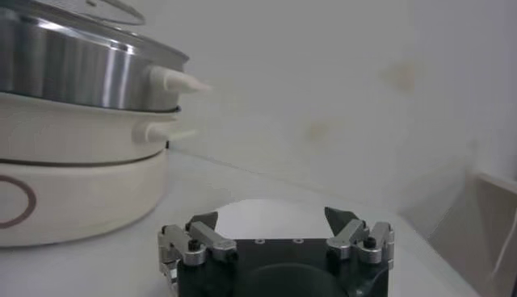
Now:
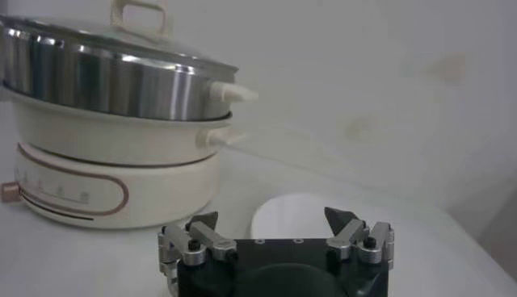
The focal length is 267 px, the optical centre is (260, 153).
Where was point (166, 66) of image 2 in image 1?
[98, 41]
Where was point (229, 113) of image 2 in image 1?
[176, 107]
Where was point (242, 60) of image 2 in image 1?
[199, 60]
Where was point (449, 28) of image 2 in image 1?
[400, 39]
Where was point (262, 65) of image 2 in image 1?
[220, 66]
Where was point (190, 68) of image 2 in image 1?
[128, 46]
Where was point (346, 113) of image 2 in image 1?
[305, 118]
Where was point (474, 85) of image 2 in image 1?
[422, 94]
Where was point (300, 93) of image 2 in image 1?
[258, 96]
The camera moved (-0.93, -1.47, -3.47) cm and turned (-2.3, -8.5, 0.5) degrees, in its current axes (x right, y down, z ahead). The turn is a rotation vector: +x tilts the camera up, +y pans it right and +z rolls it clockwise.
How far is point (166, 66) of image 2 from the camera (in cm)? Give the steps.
In image 1: (98, 41)
Lens distortion: small
Without the rotation = (98, 41) rotated by (2.3, 8.5, -0.5) degrees = (145, 38)
Disparity in y = 38 − 66 = -28 px
Pixels from centre = 38 − 153 = -115 px
Depth = (focal length × move down − pixels from centre × move ahead) ÷ disparity = (267 × (-1.47) − (-115) × (-3.47)) ÷ (-28) = (-392.49 − 399.05) ÷ (-28) = -791.54 ÷ (-28) = 28.3 cm
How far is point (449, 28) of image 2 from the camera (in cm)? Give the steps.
In image 1: (400, 39)
Lens distortion: small
Without the rotation = (400, 39) rotated by (2.3, 8.5, -0.5) degrees = (458, 13)
Disparity in y = 13 − 28 = -15 px
Pixels from centre = 13 − 153 = -140 px
Depth = (focal length × move down − pixels from centre × move ahead) ÷ disparity = (267 × (-1.47) − (-140) × (-3.47)) ÷ (-15) = (-392.49 − 485.8) ÷ (-15) = -878.29 ÷ (-15) = 58.6 cm
